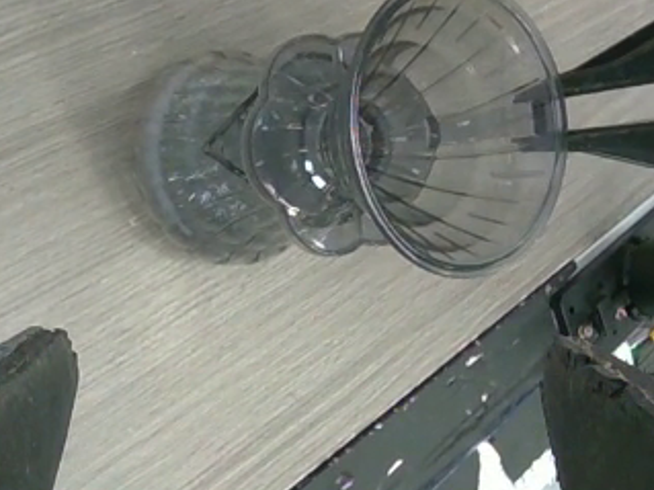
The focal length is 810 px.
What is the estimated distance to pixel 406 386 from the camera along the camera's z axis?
0.51 m

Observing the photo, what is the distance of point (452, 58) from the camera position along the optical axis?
311 mm

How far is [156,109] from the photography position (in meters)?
0.39

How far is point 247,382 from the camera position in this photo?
17.24 inches

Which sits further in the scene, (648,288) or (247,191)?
(648,288)

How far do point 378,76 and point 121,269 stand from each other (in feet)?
0.54

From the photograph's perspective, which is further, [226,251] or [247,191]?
[226,251]

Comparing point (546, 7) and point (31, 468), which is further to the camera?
point (546, 7)

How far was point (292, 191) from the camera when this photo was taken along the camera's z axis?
0.31 metres

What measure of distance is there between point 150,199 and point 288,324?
0.12 metres

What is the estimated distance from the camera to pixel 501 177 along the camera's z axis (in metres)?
0.32

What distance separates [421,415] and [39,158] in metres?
0.28

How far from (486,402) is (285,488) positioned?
6.61 inches

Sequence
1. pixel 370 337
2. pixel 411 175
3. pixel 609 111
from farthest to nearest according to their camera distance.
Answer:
1. pixel 609 111
2. pixel 370 337
3. pixel 411 175

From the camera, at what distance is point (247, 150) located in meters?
0.32

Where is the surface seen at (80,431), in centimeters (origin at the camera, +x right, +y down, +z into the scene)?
(-11.7, 8.9, 38.2)

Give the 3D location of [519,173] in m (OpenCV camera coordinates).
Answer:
(0.075, -0.028, 0.314)

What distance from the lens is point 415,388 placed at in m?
0.52

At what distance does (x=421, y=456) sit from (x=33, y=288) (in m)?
0.27

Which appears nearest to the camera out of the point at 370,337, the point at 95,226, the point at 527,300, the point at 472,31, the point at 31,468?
the point at 31,468

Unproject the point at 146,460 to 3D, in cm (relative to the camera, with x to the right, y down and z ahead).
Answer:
(-9.0, 10.8, 40.2)

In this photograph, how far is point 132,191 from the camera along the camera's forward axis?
40.1cm

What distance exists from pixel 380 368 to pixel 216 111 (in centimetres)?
21.4
